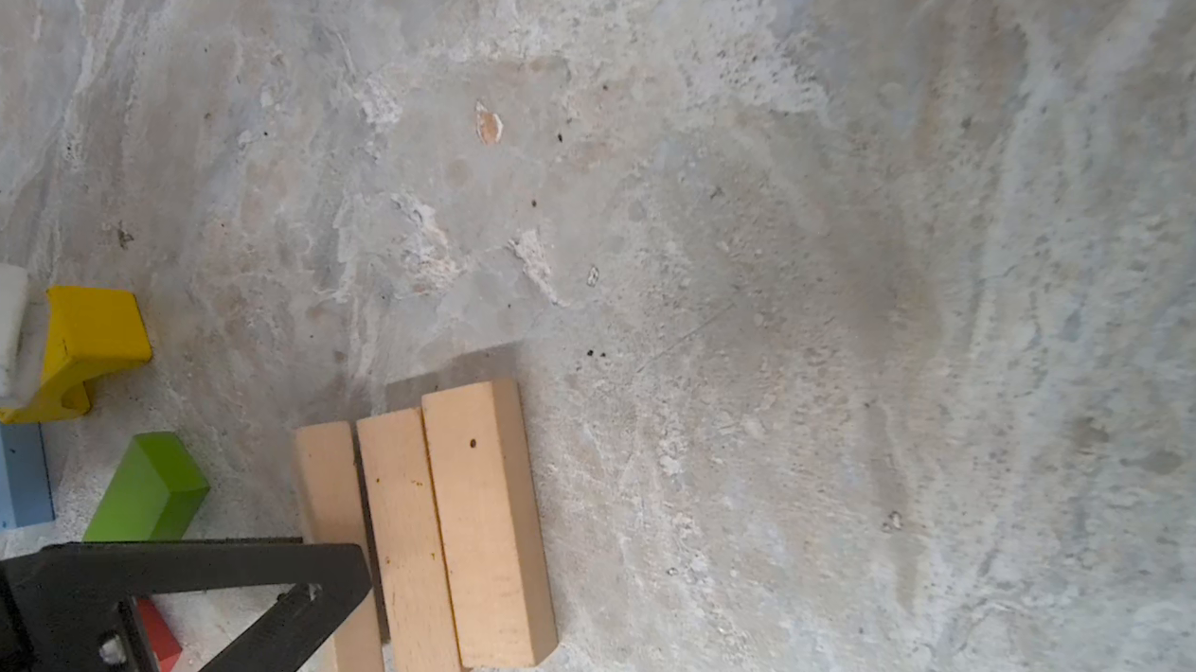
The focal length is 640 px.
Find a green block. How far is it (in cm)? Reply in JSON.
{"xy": [151, 489], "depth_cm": 23.7}
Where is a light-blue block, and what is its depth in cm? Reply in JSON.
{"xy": [11, 473], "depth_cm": 27.8}
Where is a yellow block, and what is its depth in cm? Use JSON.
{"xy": [97, 345], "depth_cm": 23.7}
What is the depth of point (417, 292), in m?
0.201
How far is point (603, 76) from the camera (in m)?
0.172
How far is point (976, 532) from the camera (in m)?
0.143
